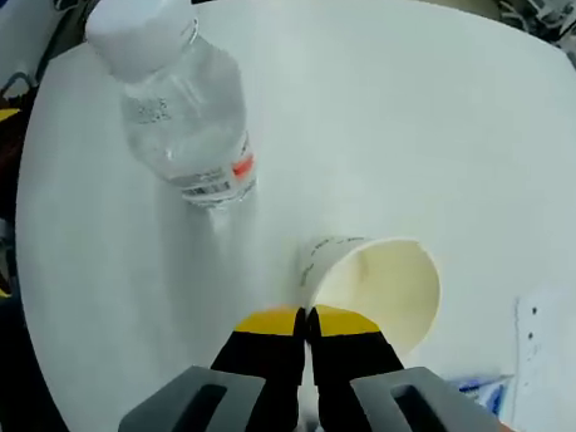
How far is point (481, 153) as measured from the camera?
0.240 m

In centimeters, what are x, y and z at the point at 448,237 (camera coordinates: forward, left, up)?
(22.3, -15.4, -2.5)

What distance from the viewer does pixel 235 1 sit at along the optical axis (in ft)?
0.857

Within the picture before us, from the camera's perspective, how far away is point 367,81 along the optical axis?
24.7cm

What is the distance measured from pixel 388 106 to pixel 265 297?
0.716ft

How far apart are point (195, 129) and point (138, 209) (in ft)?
0.554

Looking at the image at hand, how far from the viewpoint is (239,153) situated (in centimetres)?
11.4

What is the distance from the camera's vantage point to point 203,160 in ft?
0.331

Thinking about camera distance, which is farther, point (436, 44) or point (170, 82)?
point (436, 44)

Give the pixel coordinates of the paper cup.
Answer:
[378, 286]

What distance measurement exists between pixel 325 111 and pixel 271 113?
5.2 cm

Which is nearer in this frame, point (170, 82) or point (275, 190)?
point (170, 82)

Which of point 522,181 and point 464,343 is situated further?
point 522,181

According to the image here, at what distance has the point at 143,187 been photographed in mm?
219

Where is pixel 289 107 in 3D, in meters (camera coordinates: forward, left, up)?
(0.237, -0.001, 0.102)

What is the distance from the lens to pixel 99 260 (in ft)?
0.676

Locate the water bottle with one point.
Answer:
[181, 113]

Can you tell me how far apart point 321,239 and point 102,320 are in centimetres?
22.7

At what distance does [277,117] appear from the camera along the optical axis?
234mm
